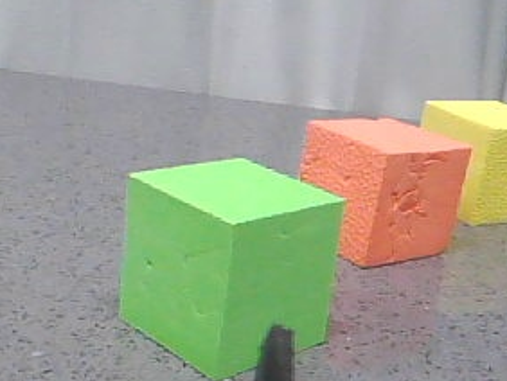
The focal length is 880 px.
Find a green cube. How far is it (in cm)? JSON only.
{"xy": [231, 239], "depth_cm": 30.0}
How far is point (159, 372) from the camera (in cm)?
32.0
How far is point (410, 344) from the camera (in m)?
0.37
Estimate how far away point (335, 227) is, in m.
0.34
